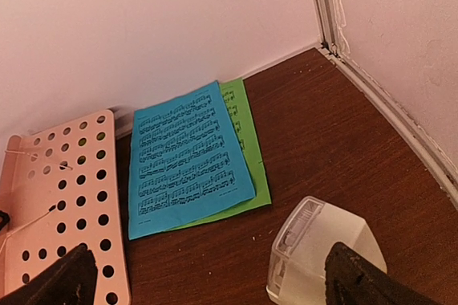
The lateral shift required before the jaws line up with the metronome near <321, 253> is 2 inches to the right.
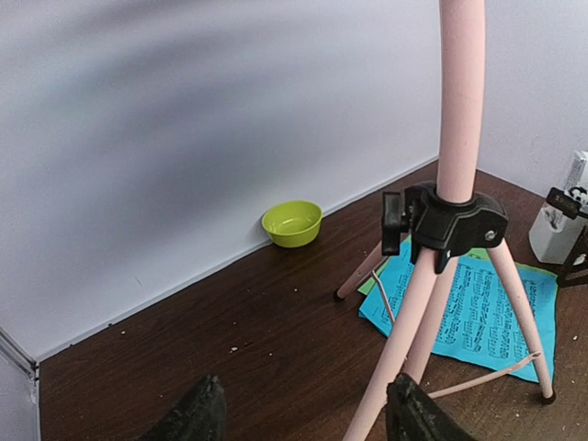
The lateral shift required before the jaws line up with the tripod near <404, 312> is 2 inches to the right.
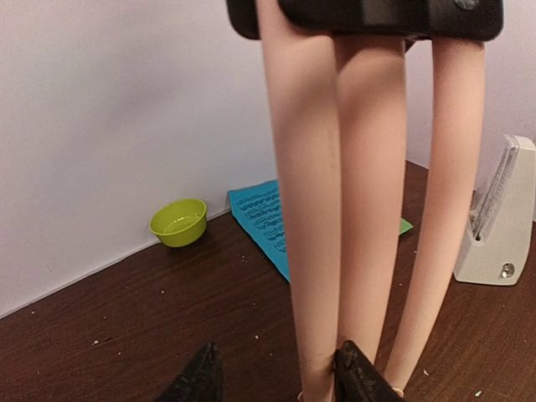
The lateral shift required before the jaws line up with the blue sheet near <264, 222> is 1 inch to the left.
